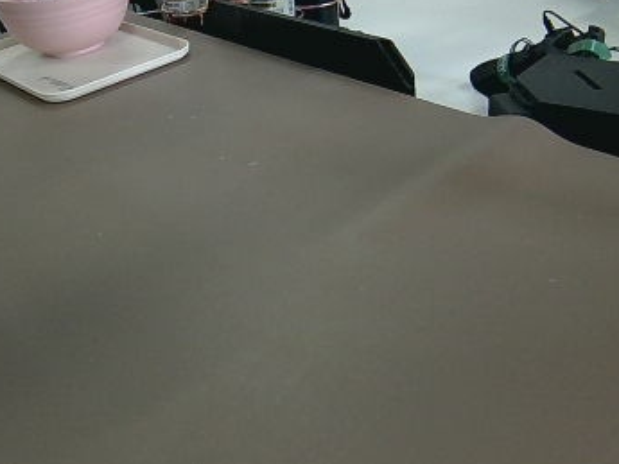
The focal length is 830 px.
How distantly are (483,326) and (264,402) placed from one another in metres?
0.150

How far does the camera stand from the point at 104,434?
0.484 meters

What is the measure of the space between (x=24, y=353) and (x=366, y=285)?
244 mm

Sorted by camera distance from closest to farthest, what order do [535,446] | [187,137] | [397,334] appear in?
[535,446], [397,334], [187,137]

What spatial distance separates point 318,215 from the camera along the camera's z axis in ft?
2.250

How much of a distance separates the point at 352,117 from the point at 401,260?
10.56 inches

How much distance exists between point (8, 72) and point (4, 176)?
13.23 inches

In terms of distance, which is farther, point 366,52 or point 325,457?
point 366,52

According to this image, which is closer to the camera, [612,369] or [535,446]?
[535,446]

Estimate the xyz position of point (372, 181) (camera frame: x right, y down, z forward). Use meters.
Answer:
(0.053, -0.044, 0.726)

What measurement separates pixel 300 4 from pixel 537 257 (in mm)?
675

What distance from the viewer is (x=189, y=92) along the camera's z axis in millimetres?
963

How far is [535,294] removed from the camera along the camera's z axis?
0.570m

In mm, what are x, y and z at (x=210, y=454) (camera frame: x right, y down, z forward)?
(-55, 125, 467)

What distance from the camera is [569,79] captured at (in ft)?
2.708

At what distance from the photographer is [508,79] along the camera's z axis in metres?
0.947

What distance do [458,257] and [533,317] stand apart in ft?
0.276

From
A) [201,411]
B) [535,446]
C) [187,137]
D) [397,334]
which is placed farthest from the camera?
[187,137]

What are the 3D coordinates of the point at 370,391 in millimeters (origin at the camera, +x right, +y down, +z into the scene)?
(35, 94, 501)

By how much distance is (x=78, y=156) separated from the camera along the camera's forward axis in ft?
2.727

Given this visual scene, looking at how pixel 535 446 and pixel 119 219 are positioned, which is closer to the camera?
pixel 535 446

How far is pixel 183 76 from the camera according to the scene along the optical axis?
1.008 m

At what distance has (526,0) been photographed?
144.5cm
